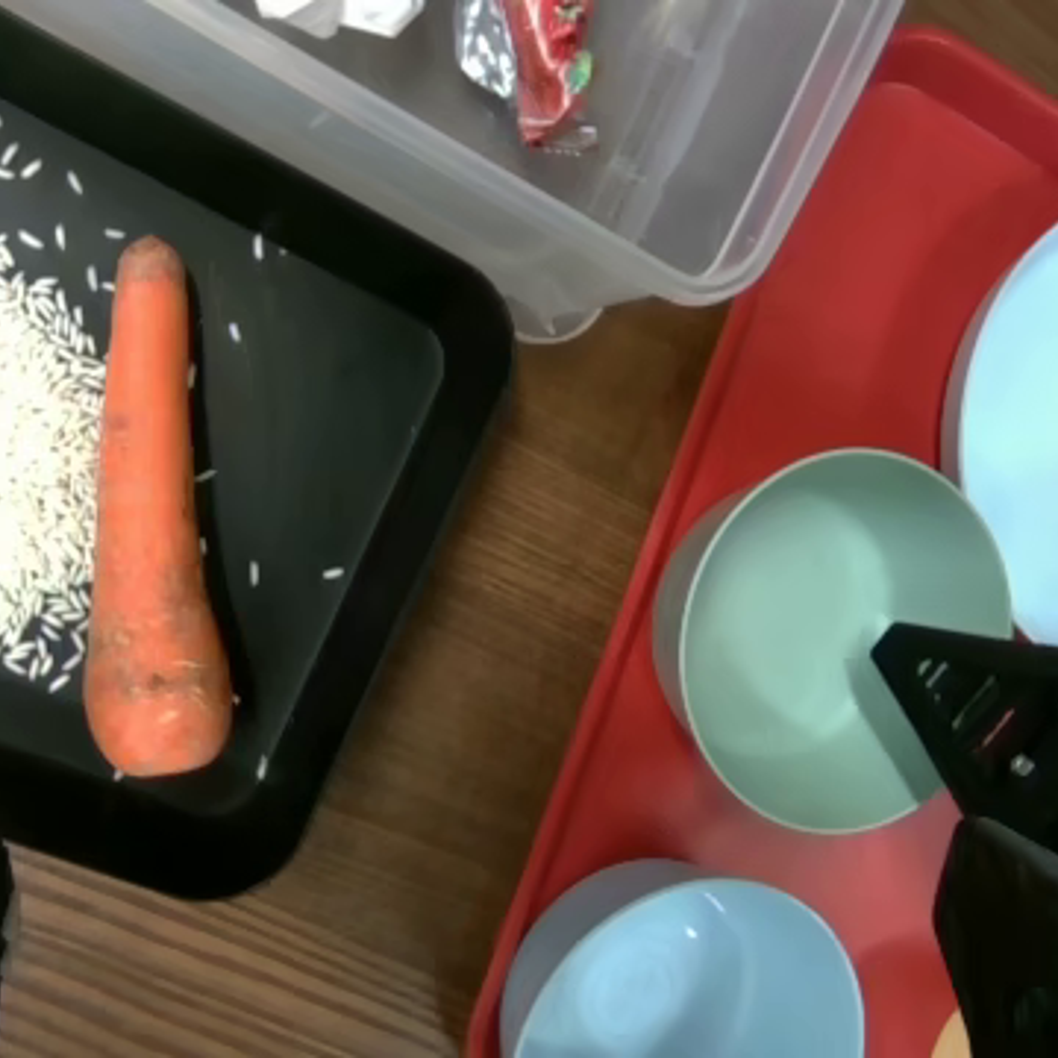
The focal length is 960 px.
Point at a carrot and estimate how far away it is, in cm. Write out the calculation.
Pixel: (160, 692)
Opposite edges: (158, 242), (158, 774)
Size in pixels = 774 − 242 = 532 px
True size ≈ 14.5 cm
Distance from the camera = focal length × true size ÷ size in pixels = 960 × 14.5 ÷ 532 = 26.2 cm
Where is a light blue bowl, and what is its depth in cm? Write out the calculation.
Pixel: (680, 965)
Opposite edges: (515, 959), (847, 959)
Size in pixels = 847 − 515 = 332 px
True size ≈ 10.5 cm
Distance from the camera = focal length × true size ÷ size in pixels = 960 × 10.5 ÷ 332 = 30.4 cm
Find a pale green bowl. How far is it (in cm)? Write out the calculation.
Pixel: (839, 553)
Opposite edges: (760, 486), (925, 798)
Size in pixels = √((925 − 760)² + (798 − 486)²) = 353 px
True size ≈ 11.4 cm
Distance from the camera = focal length × true size ÷ size in pixels = 960 × 11.4 ÷ 353 = 31.0 cm
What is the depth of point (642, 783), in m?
0.327
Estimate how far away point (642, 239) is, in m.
0.311
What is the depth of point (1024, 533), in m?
0.363
